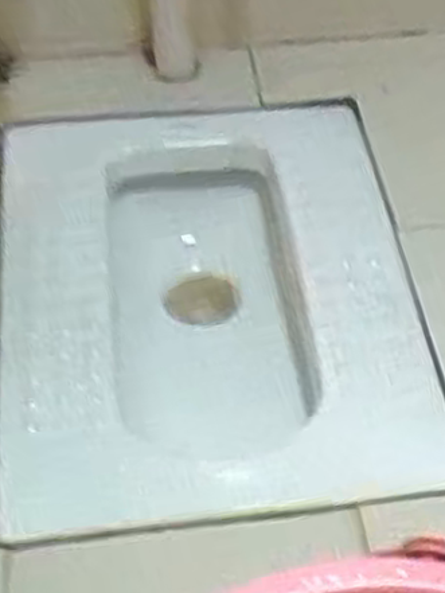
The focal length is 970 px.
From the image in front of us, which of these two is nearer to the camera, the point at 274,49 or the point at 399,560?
the point at 399,560

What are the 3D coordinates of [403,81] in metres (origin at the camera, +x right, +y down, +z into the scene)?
(0.237, -0.277, 1.276)

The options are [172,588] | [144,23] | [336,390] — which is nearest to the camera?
[172,588]

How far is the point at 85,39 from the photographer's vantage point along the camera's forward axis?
1.27m

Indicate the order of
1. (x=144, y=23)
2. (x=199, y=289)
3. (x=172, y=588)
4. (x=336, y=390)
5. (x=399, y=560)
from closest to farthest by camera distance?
(x=399, y=560) → (x=172, y=588) → (x=336, y=390) → (x=199, y=289) → (x=144, y=23)

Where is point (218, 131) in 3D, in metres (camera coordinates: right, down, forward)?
(-0.003, -0.201, 1.222)

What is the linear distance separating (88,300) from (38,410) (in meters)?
0.13

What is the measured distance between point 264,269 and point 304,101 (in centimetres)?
21.5

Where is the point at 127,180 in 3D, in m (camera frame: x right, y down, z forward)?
(-0.112, -0.135, 1.183)

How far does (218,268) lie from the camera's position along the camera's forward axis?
4.058 ft

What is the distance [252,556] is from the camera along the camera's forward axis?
2.693 ft

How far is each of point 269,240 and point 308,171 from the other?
0.10 m

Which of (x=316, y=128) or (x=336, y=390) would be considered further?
(x=316, y=128)

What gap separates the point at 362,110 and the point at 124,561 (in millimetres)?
698

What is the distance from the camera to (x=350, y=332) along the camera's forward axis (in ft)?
3.21

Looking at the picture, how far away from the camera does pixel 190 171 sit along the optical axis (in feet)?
3.96

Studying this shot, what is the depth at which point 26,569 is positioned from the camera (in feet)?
2.67

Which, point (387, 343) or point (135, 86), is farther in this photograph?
point (135, 86)

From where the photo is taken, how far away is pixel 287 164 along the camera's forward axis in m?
1.23

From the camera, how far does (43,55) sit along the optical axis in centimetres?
126.3

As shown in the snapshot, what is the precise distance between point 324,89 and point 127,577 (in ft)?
2.30

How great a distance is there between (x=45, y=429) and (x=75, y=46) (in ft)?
1.83

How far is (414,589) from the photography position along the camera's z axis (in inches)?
18.05
